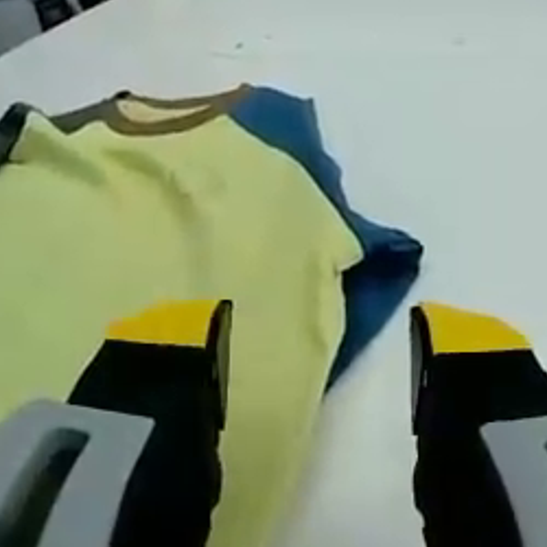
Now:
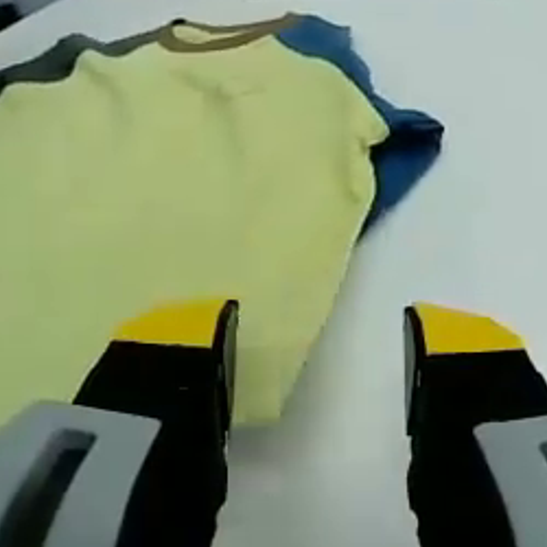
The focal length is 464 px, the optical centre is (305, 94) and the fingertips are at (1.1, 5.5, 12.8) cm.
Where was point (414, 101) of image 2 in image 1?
[387, 205]
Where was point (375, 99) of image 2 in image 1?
[344, 209]
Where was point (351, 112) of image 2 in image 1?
[318, 224]
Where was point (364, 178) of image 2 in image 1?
[333, 310]
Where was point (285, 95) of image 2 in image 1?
[246, 194]
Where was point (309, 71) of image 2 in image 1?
[270, 163]
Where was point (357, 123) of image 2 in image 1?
[327, 240]
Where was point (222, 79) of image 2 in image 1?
[173, 172]
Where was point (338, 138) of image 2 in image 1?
[304, 258]
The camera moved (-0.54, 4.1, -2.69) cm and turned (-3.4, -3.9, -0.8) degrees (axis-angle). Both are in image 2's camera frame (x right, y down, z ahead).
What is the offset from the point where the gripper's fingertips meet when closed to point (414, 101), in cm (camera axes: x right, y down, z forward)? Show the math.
Match in image 1: (387, 205)
Lens distortion: small
Corrected for the turn = (387, 205) rotated by (3.4, 3.9, 0.8) degrees = (417, 179)
Parallax in y = 179 - 101 = 78 px
Pixels from centre = 179 - 94 = 85 px
Depth = (focal length · move down - pixels from centre · move ahead) / parallax = (464 · 4.1 - 85 · (-2.69)) / 78 = (1902.4 - (-228.65)) / 78 = 2131.05 / 78 = 27.3 cm
Right of the camera = (x - centre x) · depth / focal length = (414 - 305) · 27.3 / 464 = 6.4 cm
Down from the camera = (y - centre y) · depth / focal length = (101 - 94) · 27.3 / 464 = 0.4 cm
From the fingertips = (right, down, depth) - fingertips = (6.4, 0.4, 27.3) - (1.1, 5.5, 12.8) = (5.3, -5.1, 14.5) cm
Between the fingers? no
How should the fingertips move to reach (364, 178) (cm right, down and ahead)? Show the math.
Match in image 1: (333, 310)
Lens distortion: too large to triangulate
Estimated depth ≈ 20.1 cm
Right of the camera = (x - centre x) · depth / focal length = (364 - 305) · 20.1 / 464 = 2.6 cm
Down from the camera = (y - centre y) · depth / focal length = (178 - 94) · 20.1 / 464 = 3.6 cm
From the fingertips = (right, down, depth) - fingertips = (2.6, 3.6, 20.1) - (1.1, 5.5, 12.8) = (1.5, -1.9, 7.3) cm
Between the fingers? no
